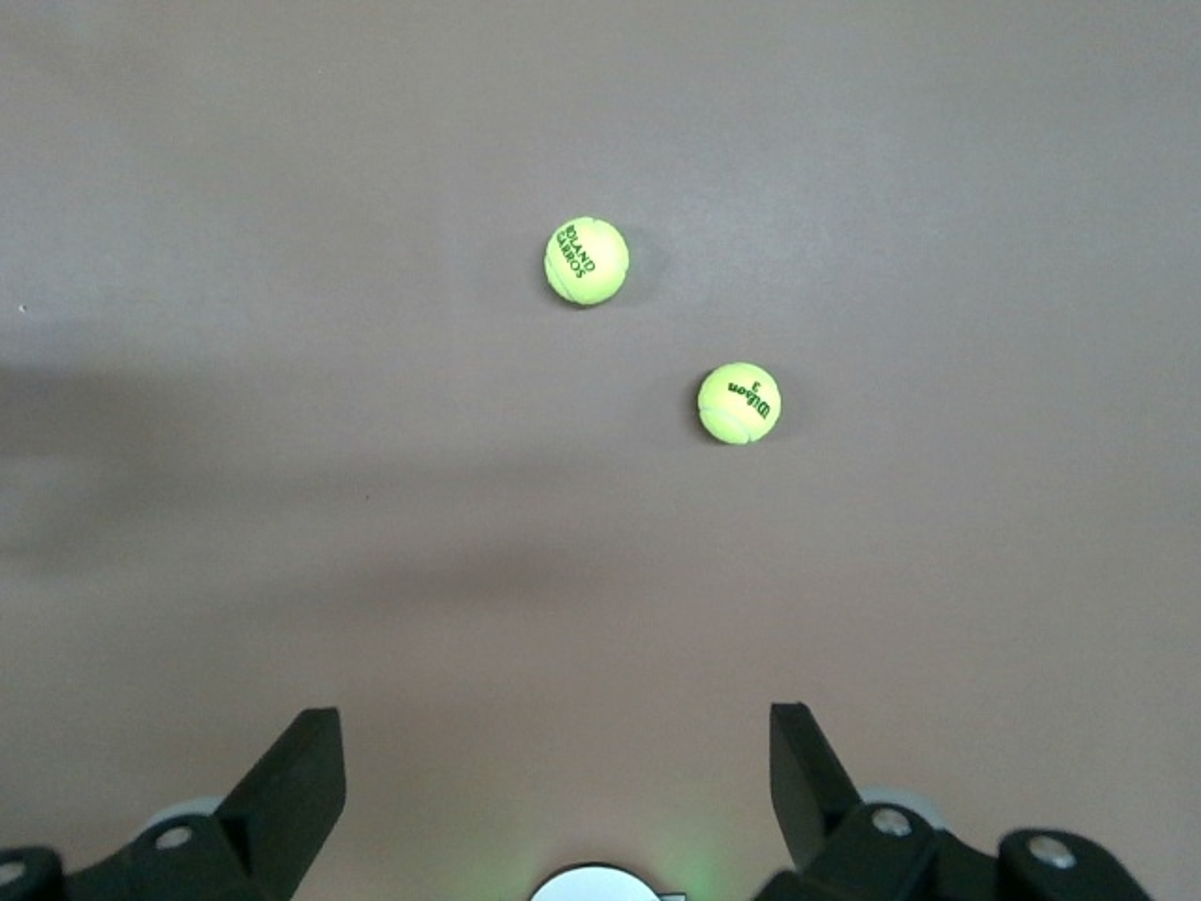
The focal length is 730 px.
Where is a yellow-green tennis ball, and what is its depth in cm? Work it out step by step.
Position in the image: (586, 252)
Edge pixels: (586, 218), (586, 305)
Size in pixels = 305 - 218 = 87 px
True size ≈ 6.7 cm
Distance = focal length · true size / size in pixels = 730 · 6.7 / 87 = 56.2 cm
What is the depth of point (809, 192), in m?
0.61
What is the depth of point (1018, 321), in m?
0.63
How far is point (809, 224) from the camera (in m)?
0.62
